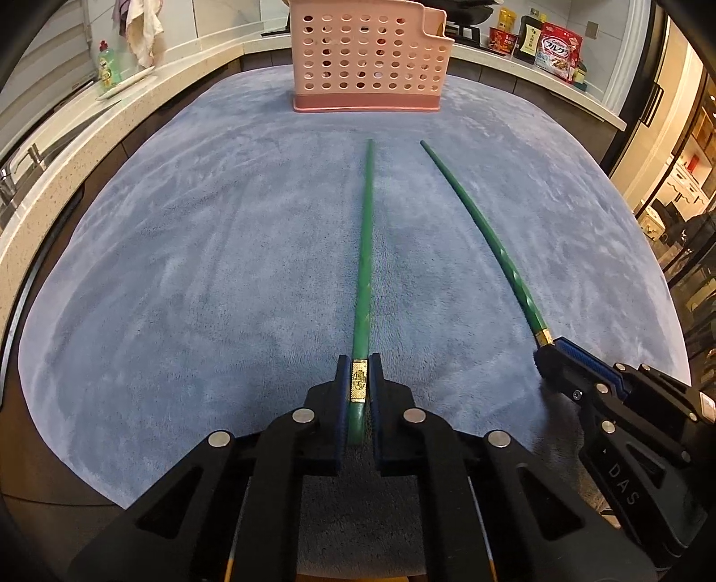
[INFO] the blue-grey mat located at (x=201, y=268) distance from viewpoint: 15.0 centimetres
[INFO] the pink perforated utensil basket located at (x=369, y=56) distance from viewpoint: 21.5 centimetres
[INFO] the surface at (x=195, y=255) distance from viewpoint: 15.4 centimetres
